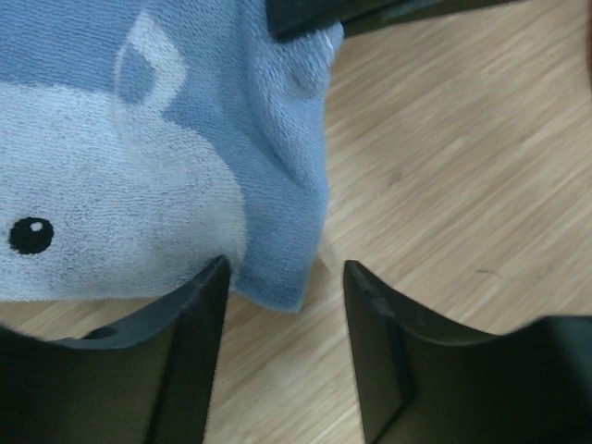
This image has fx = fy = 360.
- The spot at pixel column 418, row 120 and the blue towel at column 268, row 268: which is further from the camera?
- the spot at pixel column 418, row 120
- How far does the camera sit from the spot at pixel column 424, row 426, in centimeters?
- approx. 7.1 cm
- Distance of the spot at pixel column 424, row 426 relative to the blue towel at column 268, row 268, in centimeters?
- approx. 8.8 cm
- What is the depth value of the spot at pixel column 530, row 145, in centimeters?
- approx. 19.6 cm
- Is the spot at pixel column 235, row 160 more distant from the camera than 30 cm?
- no
